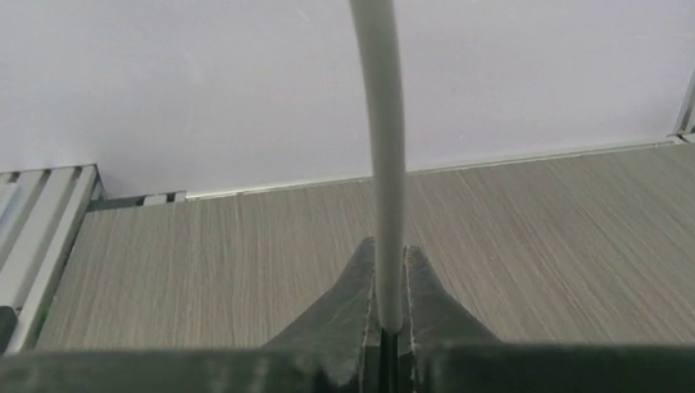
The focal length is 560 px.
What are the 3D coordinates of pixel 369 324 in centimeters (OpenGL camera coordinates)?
(0.4, -2.1, -9.1)

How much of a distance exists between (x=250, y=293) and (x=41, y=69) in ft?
1.015

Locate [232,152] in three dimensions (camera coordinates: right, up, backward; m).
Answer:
(-0.124, 0.048, -0.627)

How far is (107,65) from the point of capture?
1.822 feet

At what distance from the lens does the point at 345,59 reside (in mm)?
585

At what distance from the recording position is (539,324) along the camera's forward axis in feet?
1.299

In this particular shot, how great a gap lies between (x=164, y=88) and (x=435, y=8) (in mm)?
287

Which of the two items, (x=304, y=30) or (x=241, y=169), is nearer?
(x=304, y=30)

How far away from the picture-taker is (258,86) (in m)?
0.588

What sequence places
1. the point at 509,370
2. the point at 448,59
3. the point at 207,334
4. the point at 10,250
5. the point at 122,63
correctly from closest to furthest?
1. the point at 509,370
2. the point at 207,334
3. the point at 10,250
4. the point at 122,63
5. the point at 448,59

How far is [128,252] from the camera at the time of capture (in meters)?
0.490

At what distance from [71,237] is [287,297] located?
224 millimetres

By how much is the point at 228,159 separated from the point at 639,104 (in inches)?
20.01

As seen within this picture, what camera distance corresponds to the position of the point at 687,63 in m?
0.646

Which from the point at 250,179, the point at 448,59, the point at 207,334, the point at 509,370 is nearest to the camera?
the point at 509,370

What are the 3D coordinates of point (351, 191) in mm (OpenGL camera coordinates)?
(6, 5, -553)

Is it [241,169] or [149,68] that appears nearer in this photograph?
[149,68]

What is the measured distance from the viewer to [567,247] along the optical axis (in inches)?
18.34

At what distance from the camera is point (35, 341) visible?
0.414m

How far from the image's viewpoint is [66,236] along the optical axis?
1.680ft

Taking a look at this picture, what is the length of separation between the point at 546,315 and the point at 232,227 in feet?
0.923

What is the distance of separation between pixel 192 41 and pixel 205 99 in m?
0.061

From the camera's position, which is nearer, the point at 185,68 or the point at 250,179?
the point at 185,68
